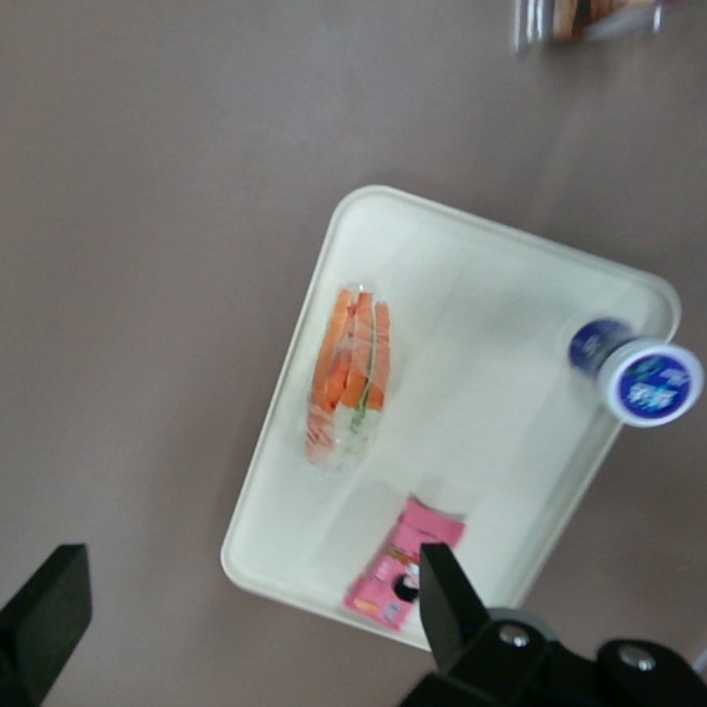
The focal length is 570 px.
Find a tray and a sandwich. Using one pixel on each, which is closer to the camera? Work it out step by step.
Tray: at (480, 326), depth ≈ 44.1 cm
Sandwich: at (351, 376), depth ≈ 38.2 cm
Comparison: 38.2 < 44.1
Closer: sandwich
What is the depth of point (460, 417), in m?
0.466
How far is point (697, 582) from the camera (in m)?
0.489
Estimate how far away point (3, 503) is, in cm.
54.9
